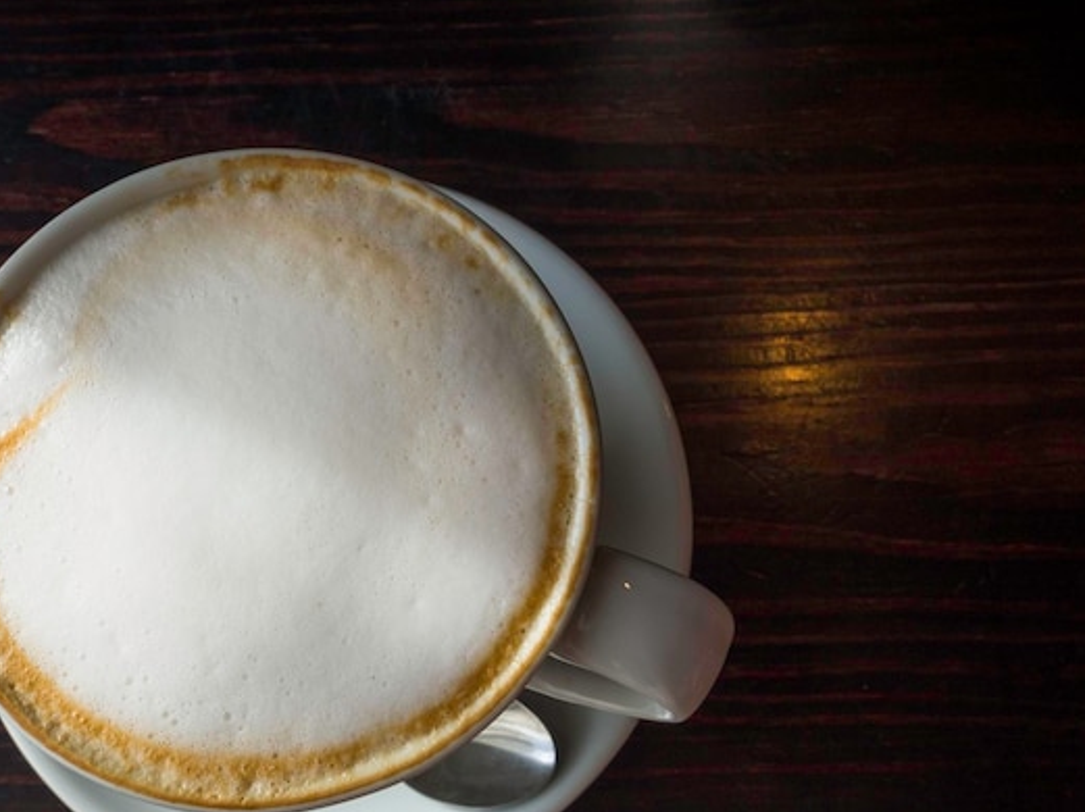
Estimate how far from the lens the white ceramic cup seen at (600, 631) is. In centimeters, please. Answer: 29.5 centimetres.
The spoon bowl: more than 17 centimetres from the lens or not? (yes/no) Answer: Yes.
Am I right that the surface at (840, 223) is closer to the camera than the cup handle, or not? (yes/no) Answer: No.
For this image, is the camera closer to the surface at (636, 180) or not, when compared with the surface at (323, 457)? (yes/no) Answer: No.
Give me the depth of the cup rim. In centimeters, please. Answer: 30.6 centimetres.
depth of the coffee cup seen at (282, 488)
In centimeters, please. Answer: 29.3 centimetres.
